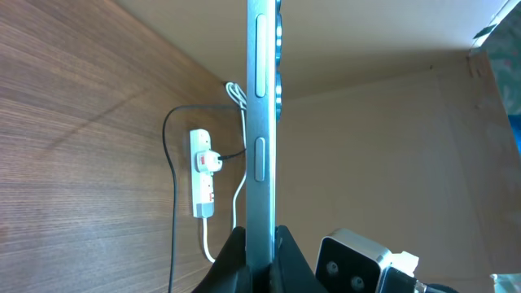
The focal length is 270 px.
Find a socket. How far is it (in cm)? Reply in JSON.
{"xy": [199, 135], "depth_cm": 62.2}
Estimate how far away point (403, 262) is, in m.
0.168
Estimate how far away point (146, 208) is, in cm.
46.6
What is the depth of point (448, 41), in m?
0.717
